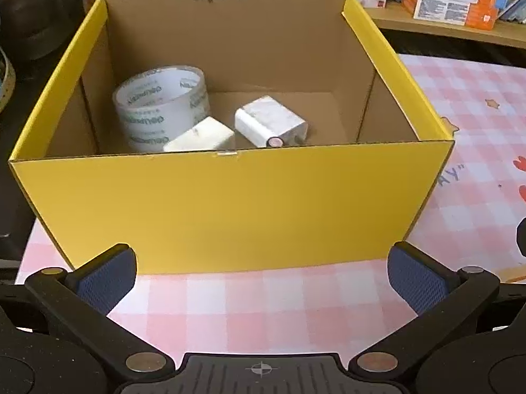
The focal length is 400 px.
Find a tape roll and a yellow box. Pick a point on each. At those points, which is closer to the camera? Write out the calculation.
Tape roll: pixel (175, 107), depth ~ 30.2 cm
Yellow box: pixel (334, 200), depth ~ 21.7 cm
Comparison: 21.7 < 30.2
Answer: yellow box
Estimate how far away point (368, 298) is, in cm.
25.3
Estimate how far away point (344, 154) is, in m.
0.192
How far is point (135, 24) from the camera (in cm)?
34.2
